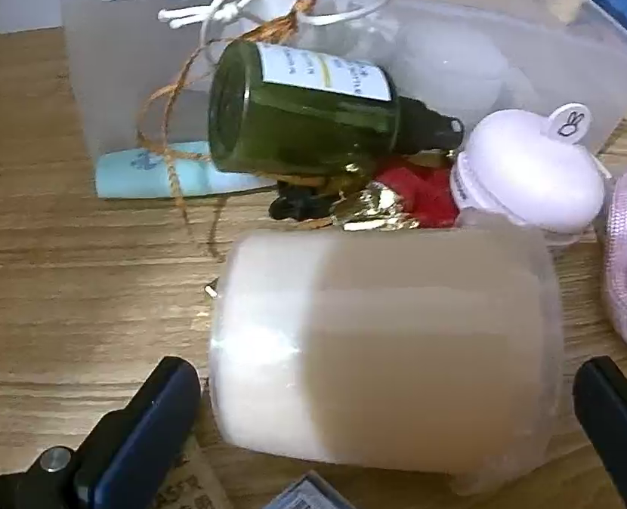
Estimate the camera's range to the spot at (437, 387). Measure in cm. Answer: roughly 8.7 centimeters
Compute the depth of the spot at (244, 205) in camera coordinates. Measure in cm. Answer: roughly 17.5 centimeters
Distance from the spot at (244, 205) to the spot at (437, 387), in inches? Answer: roughly 4.3 inches
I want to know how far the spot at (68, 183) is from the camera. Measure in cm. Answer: roughly 17.0 centimeters
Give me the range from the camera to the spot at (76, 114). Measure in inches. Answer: roughly 7.7 inches
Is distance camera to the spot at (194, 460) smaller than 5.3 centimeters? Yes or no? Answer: no
